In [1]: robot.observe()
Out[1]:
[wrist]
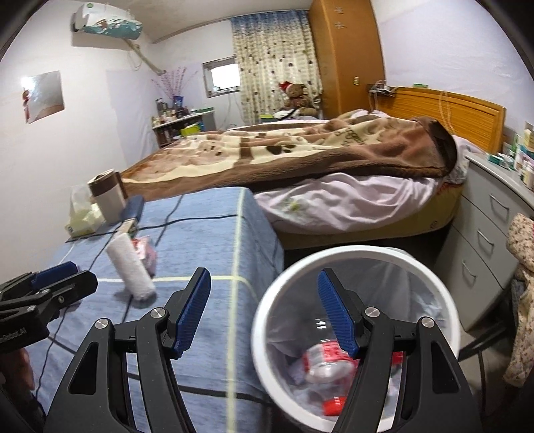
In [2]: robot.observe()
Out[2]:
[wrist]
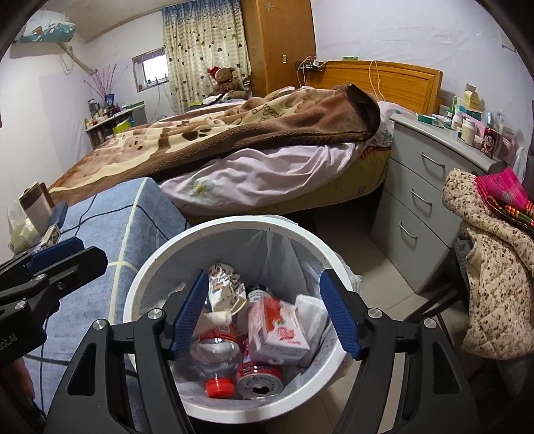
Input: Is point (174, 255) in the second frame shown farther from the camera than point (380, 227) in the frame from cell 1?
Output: No
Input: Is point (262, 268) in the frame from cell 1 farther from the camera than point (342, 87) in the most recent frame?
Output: No
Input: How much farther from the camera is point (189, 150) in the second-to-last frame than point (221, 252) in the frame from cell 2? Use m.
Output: 0.920 meters
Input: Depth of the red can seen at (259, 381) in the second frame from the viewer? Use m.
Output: Approximately 0.159 meters
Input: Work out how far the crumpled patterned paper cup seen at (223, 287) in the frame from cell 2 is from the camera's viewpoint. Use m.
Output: Approximately 0.238 meters
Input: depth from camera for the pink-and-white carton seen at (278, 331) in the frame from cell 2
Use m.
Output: Approximately 0.181 meters
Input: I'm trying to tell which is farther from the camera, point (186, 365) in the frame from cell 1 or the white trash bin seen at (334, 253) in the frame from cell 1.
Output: The white trash bin seen at (334, 253) in the frame from cell 1
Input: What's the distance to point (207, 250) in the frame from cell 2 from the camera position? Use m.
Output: Approximately 0.273 meters
